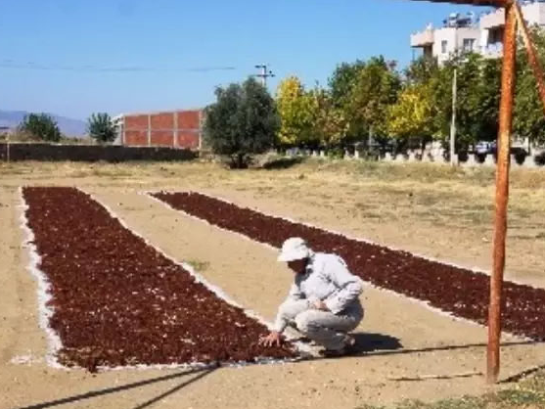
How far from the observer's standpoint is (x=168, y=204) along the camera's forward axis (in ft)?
94.6

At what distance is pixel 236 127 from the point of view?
65035mm

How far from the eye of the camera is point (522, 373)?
7.73 meters

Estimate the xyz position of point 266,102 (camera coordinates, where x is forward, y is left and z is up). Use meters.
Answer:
(66.95, 0.51, 8.40)

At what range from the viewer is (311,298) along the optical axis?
772 cm

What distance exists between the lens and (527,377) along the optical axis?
758 cm

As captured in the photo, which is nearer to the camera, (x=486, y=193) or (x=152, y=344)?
(x=152, y=344)

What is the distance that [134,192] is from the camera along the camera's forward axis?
34.9 meters

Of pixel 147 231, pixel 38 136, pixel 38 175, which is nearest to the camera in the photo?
pixel 147 231

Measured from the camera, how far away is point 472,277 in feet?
44.7

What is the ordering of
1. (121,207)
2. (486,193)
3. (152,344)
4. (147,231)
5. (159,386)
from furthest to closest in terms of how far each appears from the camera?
(486,193) → (121,207) → (147,231) → (152,344) → (159,386)

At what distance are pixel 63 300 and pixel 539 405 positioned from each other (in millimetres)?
6458

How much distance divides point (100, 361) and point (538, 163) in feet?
137

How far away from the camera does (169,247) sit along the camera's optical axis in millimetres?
17119

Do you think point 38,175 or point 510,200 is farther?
point 38,175

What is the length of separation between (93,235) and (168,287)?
679 centimetres

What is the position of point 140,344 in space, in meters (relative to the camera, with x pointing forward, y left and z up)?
(8.43, 1.39, -1.48)

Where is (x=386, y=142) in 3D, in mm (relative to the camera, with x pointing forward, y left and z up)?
(78114, -10847, 5924)

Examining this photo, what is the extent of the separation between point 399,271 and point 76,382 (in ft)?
26.1

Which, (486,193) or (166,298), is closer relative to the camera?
(166,298)

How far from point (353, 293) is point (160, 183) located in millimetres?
35883

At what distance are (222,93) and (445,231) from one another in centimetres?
4791

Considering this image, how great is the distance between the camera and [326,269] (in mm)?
7717
